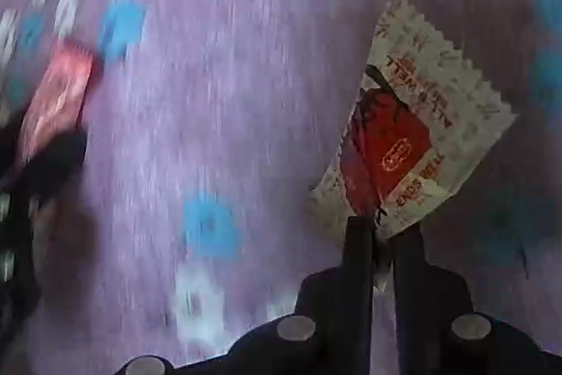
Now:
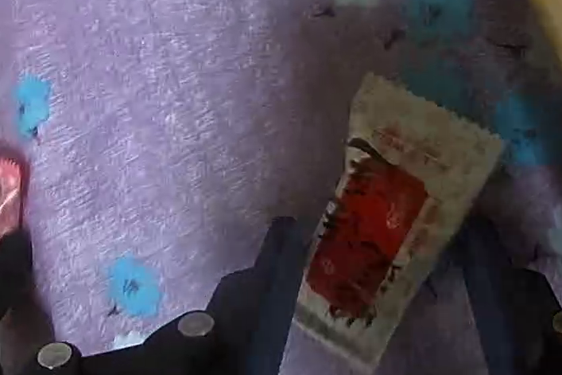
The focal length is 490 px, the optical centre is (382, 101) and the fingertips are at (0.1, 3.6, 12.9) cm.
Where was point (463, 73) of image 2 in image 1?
out of view
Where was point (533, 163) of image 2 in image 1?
out of view
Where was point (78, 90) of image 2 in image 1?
[177, 20]
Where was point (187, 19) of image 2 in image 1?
out of view
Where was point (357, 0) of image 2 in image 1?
out of view
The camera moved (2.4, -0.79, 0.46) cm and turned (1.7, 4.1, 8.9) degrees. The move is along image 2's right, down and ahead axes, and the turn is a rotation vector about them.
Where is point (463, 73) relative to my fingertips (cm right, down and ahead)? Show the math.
Same point in image 1: out of view, so can't triangulate
Depth ≈ 13.2 cm
Right of the camera = (x - centre x) * depth / focal length = (463 - 382) * 13.2 / 490 = 2.2 cm
Down from the camera = (y - centre y) * depth / focal length = (73 - 101) * 13.2 / 490 = -0.8 cm
Offset = (right, down, depth) - fingertips = (2.2, -0.8, 13.2) - (0.1, 3.6, 12.9) = (2.1, -4.4, 0.3) cm
Between the fingers? no
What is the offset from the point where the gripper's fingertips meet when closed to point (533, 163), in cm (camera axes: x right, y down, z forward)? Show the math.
Same point in image 1: out of view, so can't triangulate
Depth ≈ 12.4 cm
Right of the camera ≈ 4.0 cm
Down from the camera ≈ 1.6 cm
Offset = (right, down, depth) - fingertips = (4.0, 1.6, 12.4) - (0.1, 3.6, 12.9) = (3.9, -2.0, -0.5) cm
Between the fingers? no
